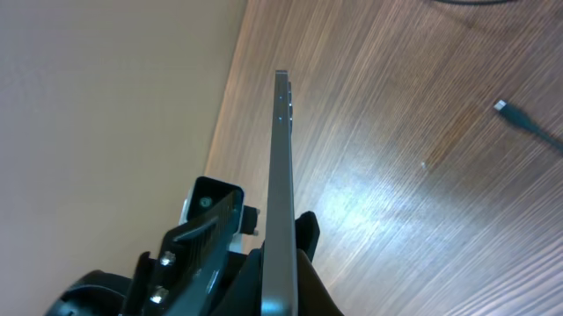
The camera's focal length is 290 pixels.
Is a wooden counter in the frame? Answer: Yes.
